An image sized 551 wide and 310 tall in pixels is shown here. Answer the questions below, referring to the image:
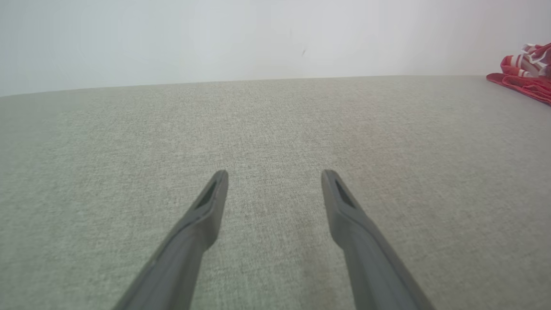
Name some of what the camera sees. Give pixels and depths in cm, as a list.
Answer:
- pale wall (252, 31): 47.0 cm

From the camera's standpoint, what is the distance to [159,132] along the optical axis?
0.640 ft

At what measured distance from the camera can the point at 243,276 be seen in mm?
107

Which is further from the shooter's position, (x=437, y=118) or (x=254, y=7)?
(x=254, y=7)

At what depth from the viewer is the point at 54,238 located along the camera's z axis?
113 mm

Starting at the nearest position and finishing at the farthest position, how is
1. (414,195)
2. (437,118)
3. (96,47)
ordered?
(414,195), (437,118), (96,47)

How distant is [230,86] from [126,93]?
0.12 m

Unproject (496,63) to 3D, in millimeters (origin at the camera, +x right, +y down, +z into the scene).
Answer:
(640, -268, 658)

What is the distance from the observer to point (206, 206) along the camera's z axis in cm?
8.4

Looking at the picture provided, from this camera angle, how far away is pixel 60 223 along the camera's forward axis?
11.9 cm

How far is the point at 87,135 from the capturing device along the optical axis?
0.19m

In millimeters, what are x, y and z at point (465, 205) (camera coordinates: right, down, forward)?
(129, 34, 151)

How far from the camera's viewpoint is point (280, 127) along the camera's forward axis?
21.0cm

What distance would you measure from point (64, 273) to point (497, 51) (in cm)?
97.0

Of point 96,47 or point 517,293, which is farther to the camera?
point 96,47

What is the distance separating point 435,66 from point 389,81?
39.5 centimetres

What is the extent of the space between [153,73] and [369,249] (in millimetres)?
515

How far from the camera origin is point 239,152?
0.18m
